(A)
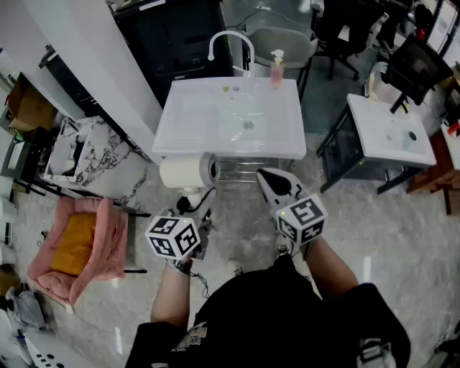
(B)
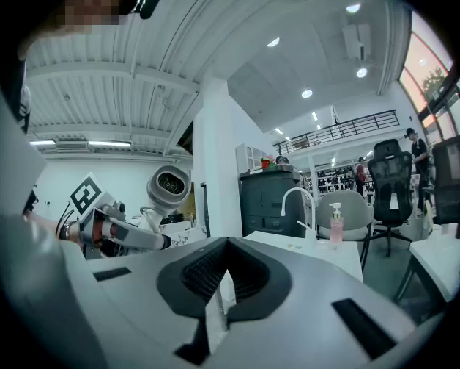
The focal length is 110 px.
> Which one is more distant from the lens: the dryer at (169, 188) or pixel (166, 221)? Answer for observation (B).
Pixel (166, 221)
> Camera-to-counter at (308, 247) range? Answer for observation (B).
Approx. 0.51 m
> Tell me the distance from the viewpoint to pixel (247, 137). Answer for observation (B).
Approx. 2.87 m
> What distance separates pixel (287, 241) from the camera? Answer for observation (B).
Approx. 0.65 m
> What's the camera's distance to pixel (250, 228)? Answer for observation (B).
Approx. 1.07 m
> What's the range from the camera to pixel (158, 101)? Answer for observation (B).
Approx. 1.61 m
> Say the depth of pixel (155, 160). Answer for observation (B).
Approx. 3.73 m
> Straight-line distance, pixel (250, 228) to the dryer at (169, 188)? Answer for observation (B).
Approx. 1.05 m
